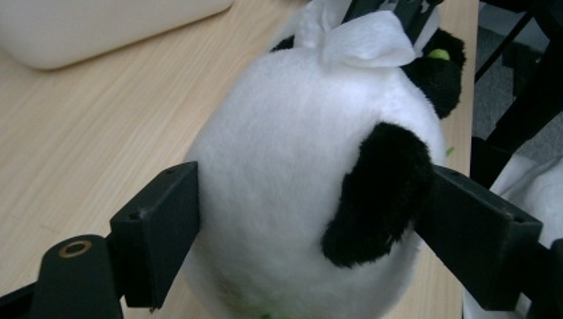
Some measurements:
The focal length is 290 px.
The black ear located at (x=379, y=193) to the point at (x=15, y=190), how far?
11.8 inches
Based on this photo, what's the distance between the point at (x=23, y=39) and the point at (x=274, y=165)?
11.7 inches
What's the range from the camera to the black ear located at (x=379, y=193)?
3.8 inches
Estimate the distance between the camera and the point at (x=23, y=39).
10.1 inches
The point at (x=502, y=61) from the point at (x=290, y=243), distance?
60.6 inches
Which one is closer up, the point at (x=515, y=61) or the point at (x=274, y=165)?
The point at (x=274, y=165)
Which object lies further away from the lens, the point at (x=15, y=190) or the point at (x=290, y=243)?
The point at (x=15, y=190)
Checking: how far is the point at (x=37, y=237) from my camera right now?
9.0 inches
